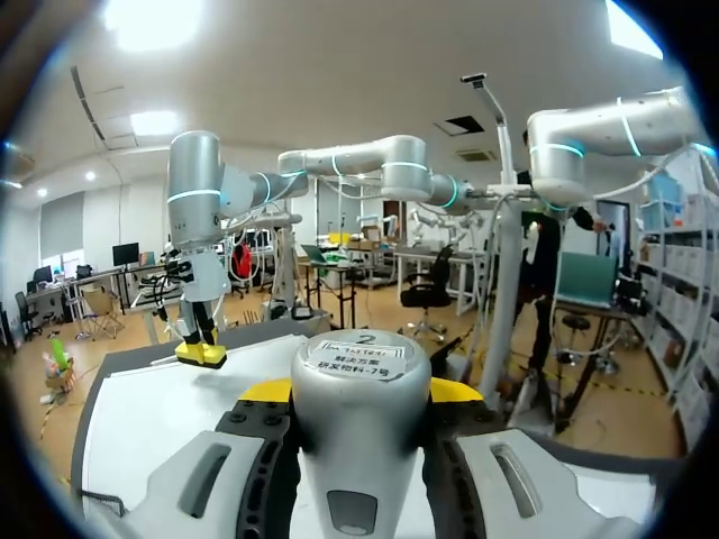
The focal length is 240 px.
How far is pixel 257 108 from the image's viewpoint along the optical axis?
211.4cm

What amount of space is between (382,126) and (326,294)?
108.69 inches

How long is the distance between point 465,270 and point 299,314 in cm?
210.3

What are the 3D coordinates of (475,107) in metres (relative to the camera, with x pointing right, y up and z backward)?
(1.307, 2.034, -2.051)

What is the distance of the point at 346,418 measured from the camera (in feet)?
0.208

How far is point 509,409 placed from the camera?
0.905 meters

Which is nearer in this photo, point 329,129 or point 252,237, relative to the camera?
point 329,129

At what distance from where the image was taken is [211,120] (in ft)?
6.898

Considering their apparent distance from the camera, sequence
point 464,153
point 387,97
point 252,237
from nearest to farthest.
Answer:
1. point 387,97
2. point 464,153
3. point 252,237

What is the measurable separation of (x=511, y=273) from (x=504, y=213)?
23.4 cm

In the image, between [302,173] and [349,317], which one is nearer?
[302,173]

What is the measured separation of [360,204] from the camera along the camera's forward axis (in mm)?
5404

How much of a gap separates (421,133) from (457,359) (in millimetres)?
3244

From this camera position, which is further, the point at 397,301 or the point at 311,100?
the point at 397,301

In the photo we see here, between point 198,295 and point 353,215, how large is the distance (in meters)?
5.223

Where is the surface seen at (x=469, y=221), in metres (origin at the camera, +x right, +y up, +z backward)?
(1.453, 0.796, -3.056)

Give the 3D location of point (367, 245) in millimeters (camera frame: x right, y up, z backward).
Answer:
(44, 603, -4315)

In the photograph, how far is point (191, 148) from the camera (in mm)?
254

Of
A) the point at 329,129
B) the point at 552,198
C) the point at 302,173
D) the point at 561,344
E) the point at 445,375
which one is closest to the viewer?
the point at 552,198

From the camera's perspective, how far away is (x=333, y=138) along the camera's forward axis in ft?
10.979

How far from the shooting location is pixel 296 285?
7.741 ft

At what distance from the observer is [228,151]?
3.238 meters

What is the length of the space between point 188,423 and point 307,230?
15.808ft
